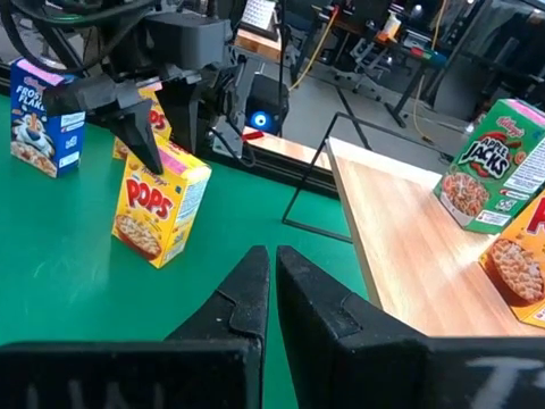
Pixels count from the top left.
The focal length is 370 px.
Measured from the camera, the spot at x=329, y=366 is 0.062 m away.
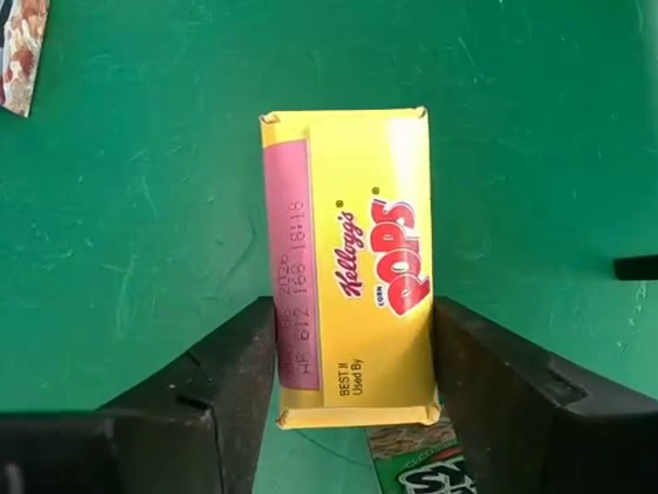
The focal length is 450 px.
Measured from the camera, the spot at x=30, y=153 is 0.226 m away.
